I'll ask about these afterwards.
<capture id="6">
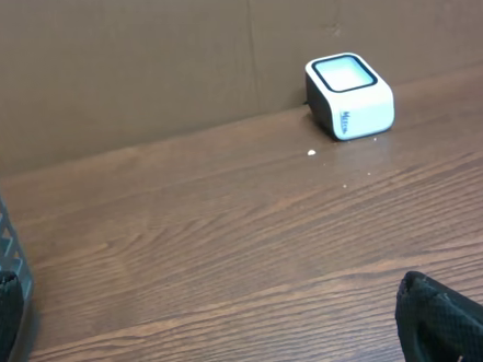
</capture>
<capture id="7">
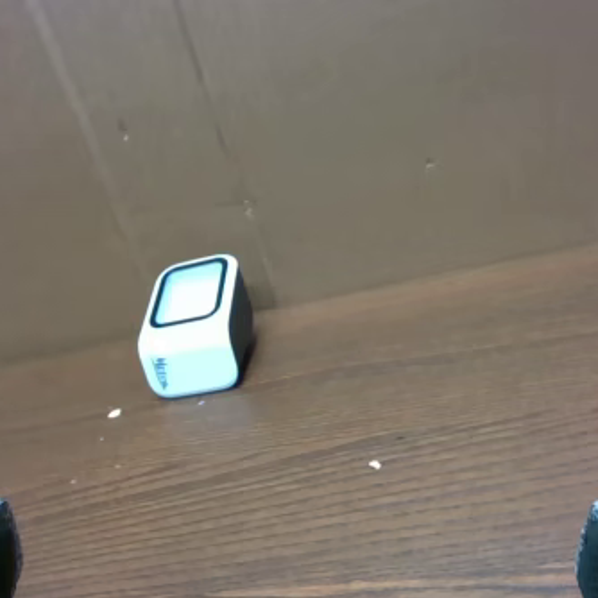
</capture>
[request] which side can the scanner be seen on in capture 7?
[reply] left
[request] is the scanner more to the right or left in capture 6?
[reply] right
